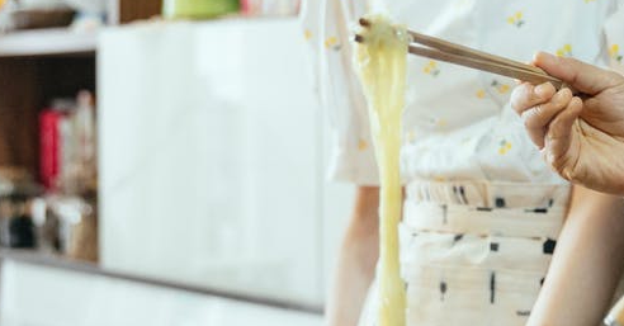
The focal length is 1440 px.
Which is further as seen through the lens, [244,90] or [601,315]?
[244,90]

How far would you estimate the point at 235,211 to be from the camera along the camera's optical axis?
272cm

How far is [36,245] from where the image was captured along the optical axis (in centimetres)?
345

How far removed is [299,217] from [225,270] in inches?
10.4

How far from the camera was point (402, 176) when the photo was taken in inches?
65.2

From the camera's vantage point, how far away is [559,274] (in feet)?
4.78

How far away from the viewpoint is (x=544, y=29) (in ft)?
5.19

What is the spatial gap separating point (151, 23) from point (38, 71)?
2.74ft

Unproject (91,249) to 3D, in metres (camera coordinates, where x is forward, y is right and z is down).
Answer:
(3.23, -0.48, 0.19)

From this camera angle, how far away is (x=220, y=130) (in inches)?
109

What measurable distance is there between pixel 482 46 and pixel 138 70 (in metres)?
1.44

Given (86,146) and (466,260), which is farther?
(86,146)

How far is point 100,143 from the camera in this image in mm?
3104

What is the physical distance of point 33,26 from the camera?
11.0 ft

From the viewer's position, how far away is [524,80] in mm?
993

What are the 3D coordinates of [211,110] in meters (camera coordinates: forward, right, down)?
(2.78, -0.19, -0.10)

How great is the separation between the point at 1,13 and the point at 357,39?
2.55 meters

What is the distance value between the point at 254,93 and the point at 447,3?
1.03m

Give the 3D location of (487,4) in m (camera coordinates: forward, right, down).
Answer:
(1.62, 0.20, -0.18)

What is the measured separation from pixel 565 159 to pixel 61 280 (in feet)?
7.28

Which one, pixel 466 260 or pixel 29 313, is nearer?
pixel 466 260

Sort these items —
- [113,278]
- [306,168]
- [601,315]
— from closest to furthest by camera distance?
[601,315]
[306,168]
[113,278]

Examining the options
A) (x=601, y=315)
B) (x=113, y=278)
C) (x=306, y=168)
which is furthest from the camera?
(x=113, y=278)
